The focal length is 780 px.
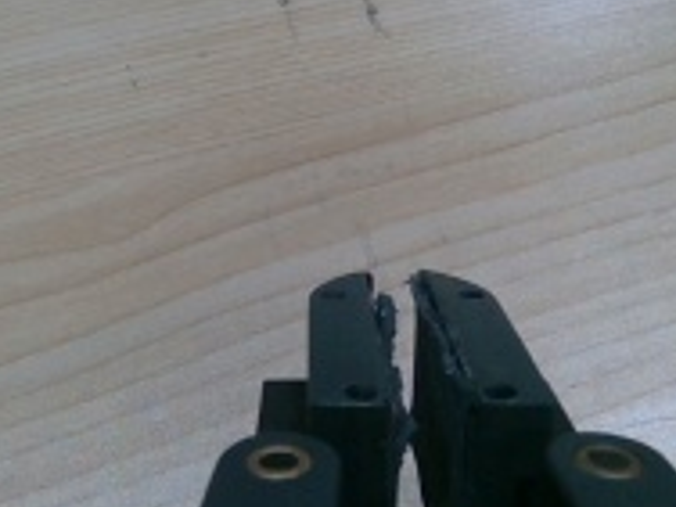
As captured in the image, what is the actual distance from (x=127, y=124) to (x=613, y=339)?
0.12 metres

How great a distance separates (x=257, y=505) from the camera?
0.215 feet

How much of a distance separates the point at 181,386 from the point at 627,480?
101 millimetres

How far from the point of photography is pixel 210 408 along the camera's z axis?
15.0 centimetres

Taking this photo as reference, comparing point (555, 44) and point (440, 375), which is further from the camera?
point (555, 44)

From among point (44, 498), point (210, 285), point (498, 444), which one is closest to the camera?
point (498, 444)

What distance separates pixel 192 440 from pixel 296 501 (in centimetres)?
8.6

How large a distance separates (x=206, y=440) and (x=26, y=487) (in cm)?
3.5

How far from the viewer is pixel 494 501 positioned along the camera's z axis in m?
0.08

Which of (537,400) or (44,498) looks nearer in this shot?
(537,400)

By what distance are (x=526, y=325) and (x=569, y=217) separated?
0.03 meters

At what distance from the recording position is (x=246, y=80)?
0.20 meters

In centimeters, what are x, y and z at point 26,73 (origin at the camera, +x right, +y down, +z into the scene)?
(-8.0, -4.6, 19.9)

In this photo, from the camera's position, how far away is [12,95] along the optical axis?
19.5 cm

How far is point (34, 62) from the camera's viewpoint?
0.659ft

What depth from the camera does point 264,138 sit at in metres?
0.18

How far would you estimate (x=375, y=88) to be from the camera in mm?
192

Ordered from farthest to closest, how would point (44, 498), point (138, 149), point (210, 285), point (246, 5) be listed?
point (246, 5), point (138, 149), point (210, 285), point (44, 498)

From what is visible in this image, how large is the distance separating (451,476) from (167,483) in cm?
7.9

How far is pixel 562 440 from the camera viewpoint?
7.5 centimetres

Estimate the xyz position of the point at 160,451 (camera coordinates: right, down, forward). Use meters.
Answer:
(-0.034, 0.038, 0.146)

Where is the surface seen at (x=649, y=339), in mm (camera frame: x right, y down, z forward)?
(61, 17, 155)

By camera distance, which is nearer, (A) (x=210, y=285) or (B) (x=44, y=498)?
(B) (x=44, y=498)
